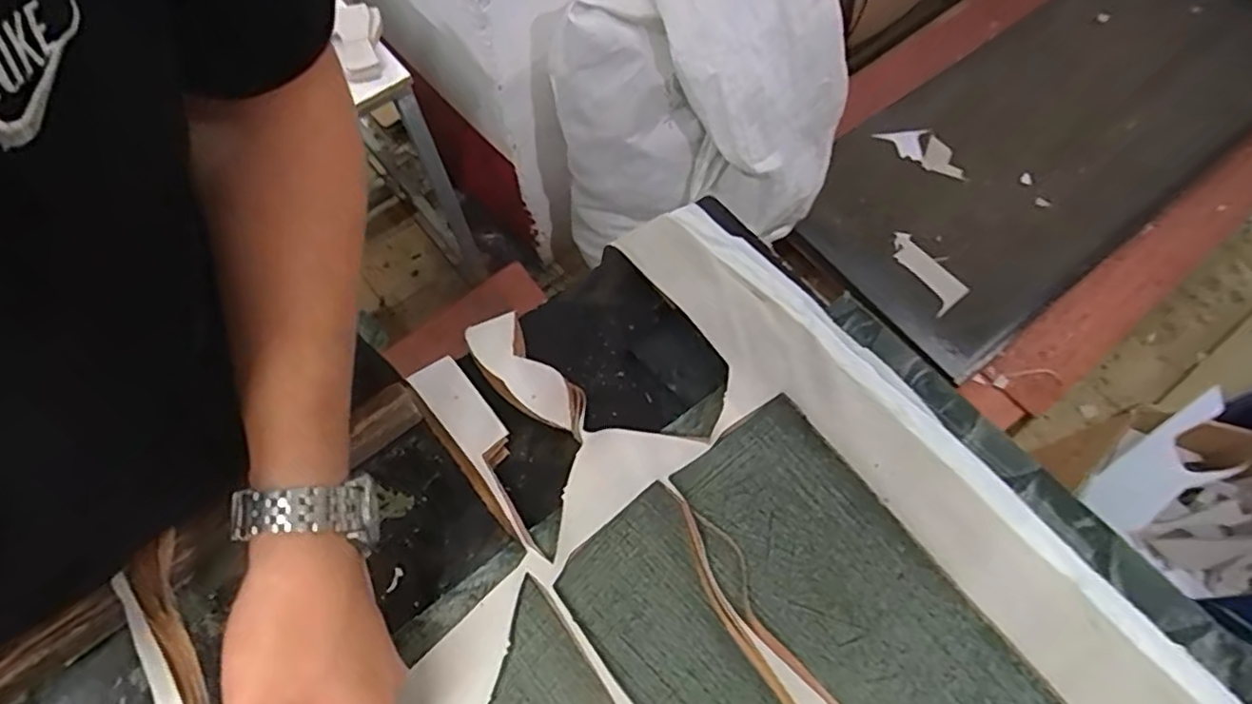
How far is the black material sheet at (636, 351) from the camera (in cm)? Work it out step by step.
Endpoints: (562, 292), (672, 427)
Actual size ≈ 12.3 cm
Size in pixels = sqrt((672 - 562)^2 + (427 - 292)^2) = 174 px
Focal length ≈ 640 px
Depth = focal length * actual size / size in pixels = 640 * 12.3 / 174 = 45.2 cm
